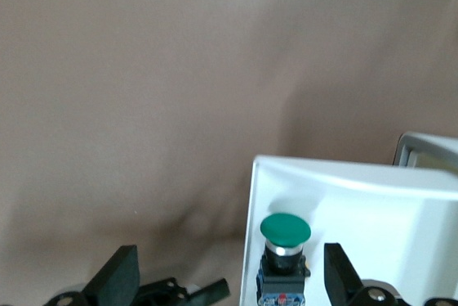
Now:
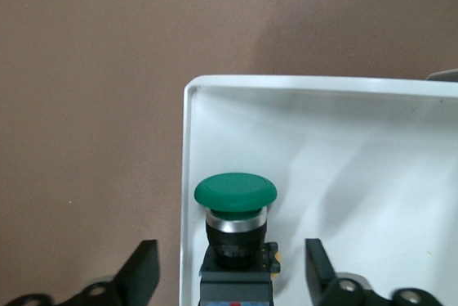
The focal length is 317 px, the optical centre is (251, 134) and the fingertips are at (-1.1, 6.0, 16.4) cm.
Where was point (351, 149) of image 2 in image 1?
[355, 200]
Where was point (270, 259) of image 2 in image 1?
[303, 268]
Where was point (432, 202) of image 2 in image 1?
[403, 225]
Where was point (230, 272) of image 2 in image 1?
[280, 276]
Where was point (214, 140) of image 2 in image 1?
[270, 193]
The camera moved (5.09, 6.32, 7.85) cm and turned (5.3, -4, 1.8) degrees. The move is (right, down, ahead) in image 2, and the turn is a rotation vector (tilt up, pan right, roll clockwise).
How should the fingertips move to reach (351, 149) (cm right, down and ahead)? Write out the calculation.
Same point in image 1: (355, 200)
Lens distortion: small
Without the rotation = (355, 200) rotated by (-5.3, 4, -1.8) degrees = (386, 230)
Shift in y = 230 - 149 = 81 px
Pixels from centre = 230 - 134 = 96 px
Depth = (focal length · move down - pixels from centre · move ahead) / shift = (317 · 6.32 - 96 · 7.85) / 81 = (2003.44 - 753.6) / 81 = 1249.84 / 81 = 15.4 cm
Right of the camera = (x - centre x) · depth / focal length = (351 - 251) · 15.4 / 317 = 4.9 cm
Down from the camera = (y - centre y) · depth / focal length = (149 - 134) · 15.4 / 317 = 0.7 cm
Offset = (right, down, depth) - fingertips = (4.9, 0.7, 15.4) - (-1.1, 6.0, 16.4) = (6.0, -5.3, -1.0) cm
If I closed now, would that point be between the fingertips? no
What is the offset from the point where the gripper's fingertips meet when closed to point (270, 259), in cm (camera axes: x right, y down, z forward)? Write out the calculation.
Same point in image 1: (303, 268)
Lens distortion: small
Without the rotation = (303, 268) rotated by (-5.3, 4, -1.8) degrees = (334, 304)
Shift in x = 334 - 270 = 64 px
Pixels from centre = 334 - 251 = 83 px
Depth = (focal length · move right - pixels from centre · move ahead) / shift = (317 · 5.09 - 83 · 7.85) / 64 = (1613.53 - 651.55) / 64 = 961.98 / 64 = 15.0 cm
Right of the camera = (x - centre x) · depth / focal length = (270 - 251) · 15.0 / 317 = 0.9 cm
Down from the camera = (y - centre y) · depth / focal length = (259 - 134) · 15.0 / 317 = 5.9 cm
Offset = (right, down, depth) - fingertips = (0.9, 5.9, 15.0) - (-1.1, 6.0, 16.4) = (2.0, -0.1, -1.4) cm
If I closed now, would that point be between the fingertips? yes
